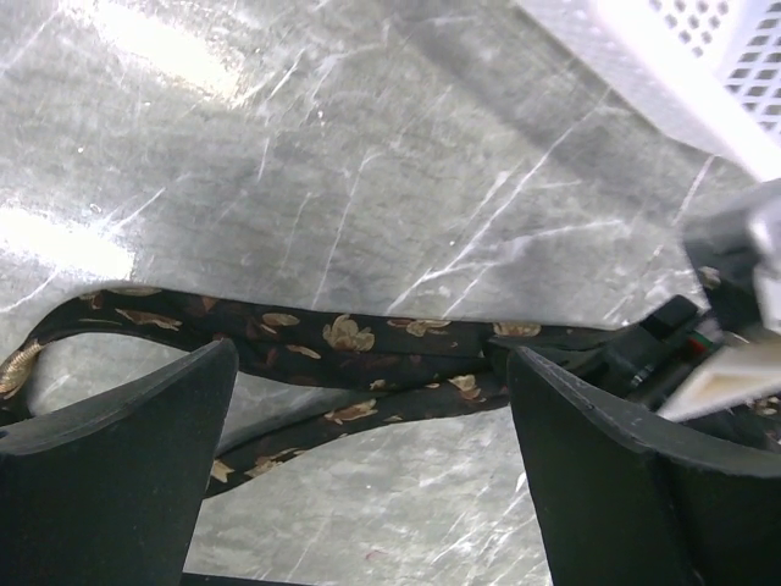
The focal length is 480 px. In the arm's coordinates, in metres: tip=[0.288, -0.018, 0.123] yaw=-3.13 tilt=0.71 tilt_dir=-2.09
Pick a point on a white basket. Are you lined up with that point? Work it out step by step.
White basket: pixel (696, 64)
Where the gripper would land if lowered vertically: (292, 274)
Offset right in the picture ≈ 0.124 m
Offset up in the picture ≈ 0.093 m
Picture right, in the arm's axes = (cos(yaw), sin(yaw)) = (cos(-3.13), sin(-3.13)) = (-1.000, -0.012)
Picture up, in the arm's axes = (-sin(yaw), cos(yaw)) = (0.012, -1.000)
Move = offset right × picture right + offset up × picture up = 0.124 × (-1.000, -0.012) + 0.093 × (0.012, -1.000) = (-0.123, -0.094) m
New position = tip + move = (0.288, -0.018) + (-0.123, -0.094) = (0.165, -0.112) m
Distance to move = √((-0.123)² + (-0.094)²) = 0.155 m
Lined up (within 0.02 m)? 0.155 ≥ 0.02, so no
